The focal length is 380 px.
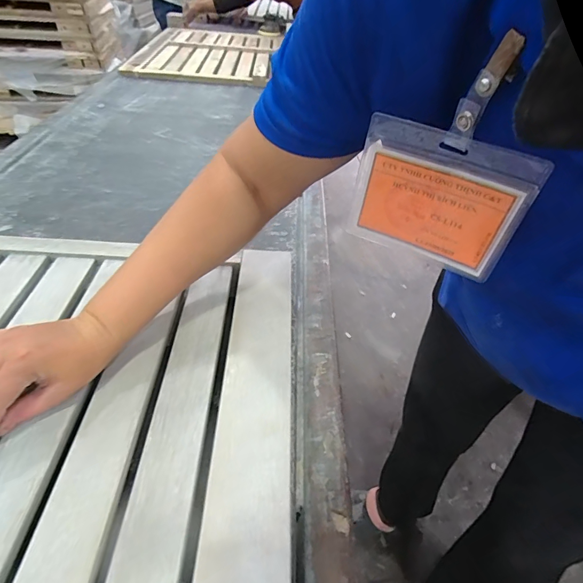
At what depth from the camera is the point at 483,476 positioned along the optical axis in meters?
1.17

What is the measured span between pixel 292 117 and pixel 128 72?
49.58 inches

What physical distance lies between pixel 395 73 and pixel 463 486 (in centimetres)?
122.6

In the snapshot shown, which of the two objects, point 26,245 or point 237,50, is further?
point 237,50

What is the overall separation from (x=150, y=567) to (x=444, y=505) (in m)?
1.05

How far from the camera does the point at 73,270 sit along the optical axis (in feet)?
1.64

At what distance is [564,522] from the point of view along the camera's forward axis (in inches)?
19.96

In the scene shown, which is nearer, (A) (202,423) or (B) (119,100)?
(A) (202,423)

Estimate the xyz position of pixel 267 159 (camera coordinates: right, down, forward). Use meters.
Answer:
(-0.024, -0.133, 0.387)

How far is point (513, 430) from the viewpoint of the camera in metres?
1.23

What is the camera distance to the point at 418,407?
0.69 m

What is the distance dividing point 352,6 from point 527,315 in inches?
9.60

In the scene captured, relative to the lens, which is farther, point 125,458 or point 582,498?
point 582,498

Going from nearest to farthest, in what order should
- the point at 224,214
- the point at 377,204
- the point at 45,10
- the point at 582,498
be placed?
1. the point at 377,204
2. the point at 224,214
3. the point at 582,498
4. the point at 45,10

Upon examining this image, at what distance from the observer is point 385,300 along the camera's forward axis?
1.67 m

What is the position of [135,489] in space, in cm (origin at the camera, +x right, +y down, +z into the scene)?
(-12.7, 16.2, 31.4)

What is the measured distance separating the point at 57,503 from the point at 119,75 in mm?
1369

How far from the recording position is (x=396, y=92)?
230 millimetres

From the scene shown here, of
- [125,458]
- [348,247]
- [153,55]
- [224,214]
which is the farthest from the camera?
[348,247]

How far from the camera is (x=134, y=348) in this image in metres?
0.41

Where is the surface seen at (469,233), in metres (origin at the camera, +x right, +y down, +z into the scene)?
(0.112, -0.037, 0.243)

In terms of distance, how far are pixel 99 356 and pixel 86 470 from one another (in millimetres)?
96

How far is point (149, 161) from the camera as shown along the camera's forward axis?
868 millimetres
